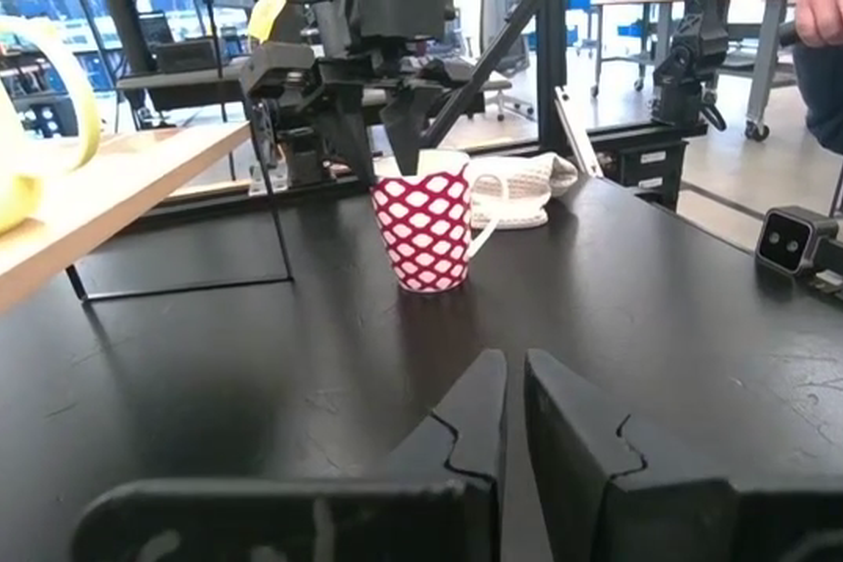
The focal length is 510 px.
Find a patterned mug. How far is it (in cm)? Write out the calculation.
Pixel: (421, 201)
Edges: (432, 149), (455, 286)
Span in the image = sqrt((455 - 432)^2 + (286 - 149)^2) = 139 px
Real span: about 11.8 cm
Distance from the camera = focal length * real span / span in the image = 510 * 11.8 / 139 = 43.3 cm
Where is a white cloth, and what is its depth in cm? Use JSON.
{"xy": [539, 178], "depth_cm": 55.7}
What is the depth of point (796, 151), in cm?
331.0
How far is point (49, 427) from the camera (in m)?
0.335
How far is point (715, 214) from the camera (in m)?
2.672
